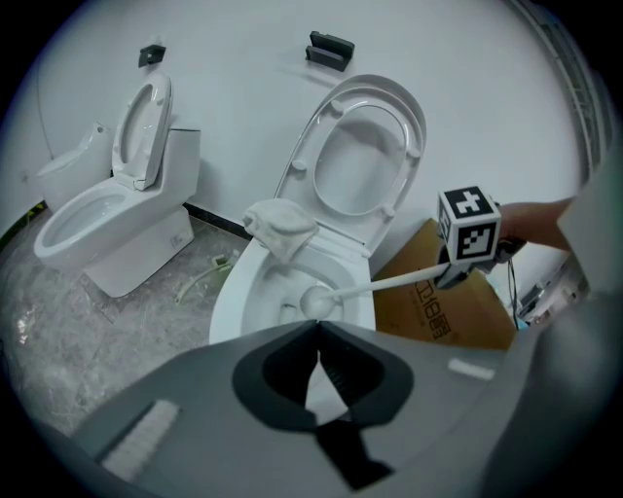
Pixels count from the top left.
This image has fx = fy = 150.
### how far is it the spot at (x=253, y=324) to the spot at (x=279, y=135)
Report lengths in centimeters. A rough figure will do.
Estimated: 73 cm.

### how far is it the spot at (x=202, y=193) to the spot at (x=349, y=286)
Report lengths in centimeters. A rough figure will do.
Estimated: 97 cm.

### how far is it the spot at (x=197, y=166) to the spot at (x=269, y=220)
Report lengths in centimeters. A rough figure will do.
Estimated: 52 cm.

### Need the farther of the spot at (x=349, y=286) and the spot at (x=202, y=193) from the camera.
The spot at (x=202, y=193) is the more distant one.

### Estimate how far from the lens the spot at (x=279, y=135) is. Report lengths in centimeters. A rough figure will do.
The depth is 55 cm.

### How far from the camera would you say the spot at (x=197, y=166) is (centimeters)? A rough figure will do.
Looks like 50 cm.

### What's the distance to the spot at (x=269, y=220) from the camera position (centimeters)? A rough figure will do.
It's 36 cm away.

